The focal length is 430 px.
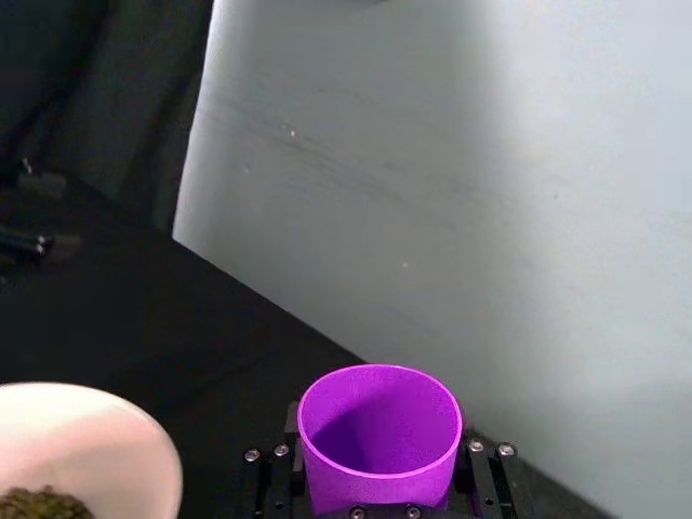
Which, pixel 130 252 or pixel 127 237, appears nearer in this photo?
pixel 130 252

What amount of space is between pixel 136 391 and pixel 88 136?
0.667 meters

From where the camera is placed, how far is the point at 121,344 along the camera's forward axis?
0.396 m

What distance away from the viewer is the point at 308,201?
0.860 meters

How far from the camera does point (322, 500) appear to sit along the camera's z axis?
0.429ft

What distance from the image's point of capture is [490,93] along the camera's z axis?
0.676m

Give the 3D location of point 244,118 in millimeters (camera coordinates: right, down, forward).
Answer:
(-214, -303, 908)

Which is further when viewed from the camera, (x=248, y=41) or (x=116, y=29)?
(x=248, y=41)

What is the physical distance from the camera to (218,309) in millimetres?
506

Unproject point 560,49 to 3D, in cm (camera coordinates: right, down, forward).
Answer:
(31.9, -31.2, 62.4)

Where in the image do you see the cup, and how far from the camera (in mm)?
(378, 446), 166 mm

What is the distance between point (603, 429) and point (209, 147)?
0.940 metres

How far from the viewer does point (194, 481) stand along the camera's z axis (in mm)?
296

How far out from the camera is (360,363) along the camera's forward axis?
1.641 ft

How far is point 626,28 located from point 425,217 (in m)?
0.388

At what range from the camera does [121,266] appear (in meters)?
0.519

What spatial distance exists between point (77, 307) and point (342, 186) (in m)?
0.514

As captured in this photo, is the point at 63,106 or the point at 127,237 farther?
the point at 63,106
